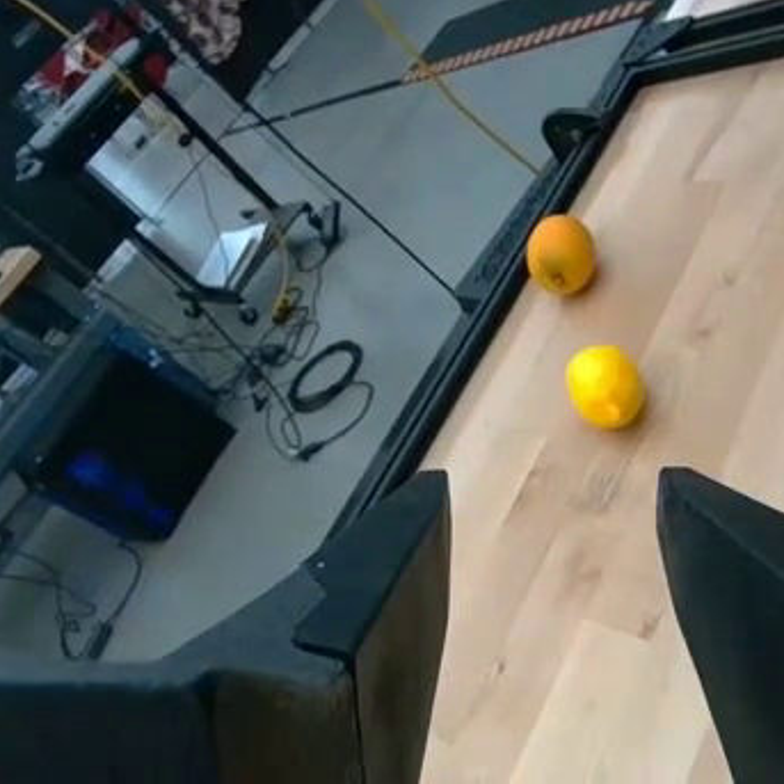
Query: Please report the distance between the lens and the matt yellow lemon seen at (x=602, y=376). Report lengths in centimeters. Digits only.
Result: 50.1
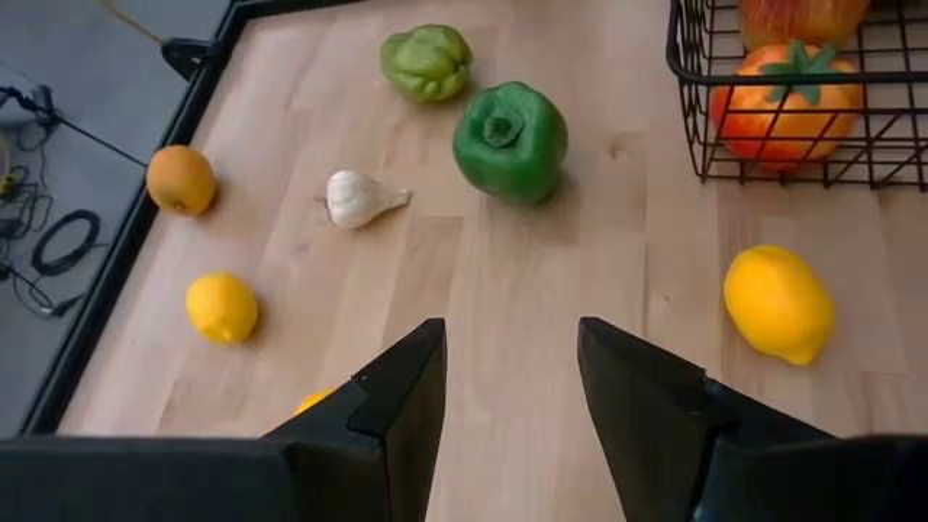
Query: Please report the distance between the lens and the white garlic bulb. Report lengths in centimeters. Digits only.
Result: 38.3
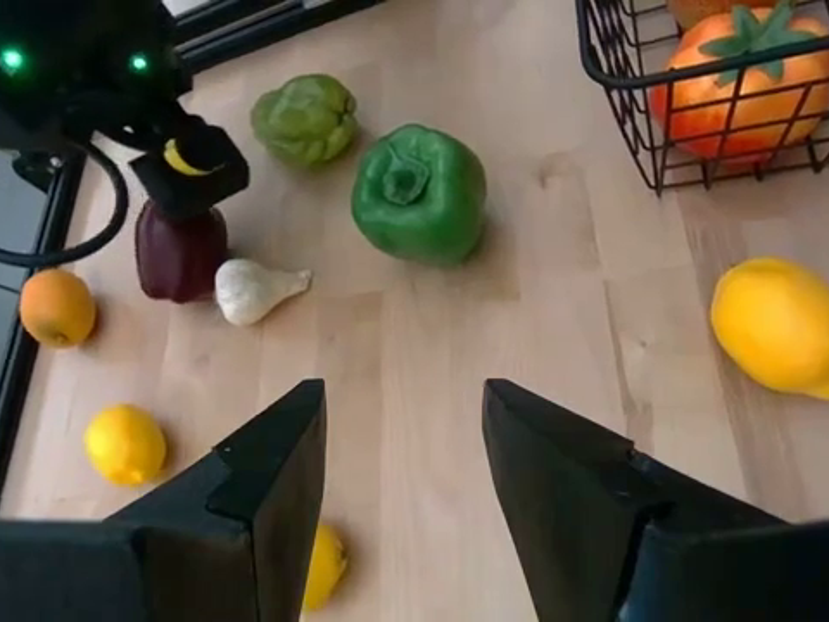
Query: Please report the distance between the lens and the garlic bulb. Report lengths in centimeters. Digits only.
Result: 39.3
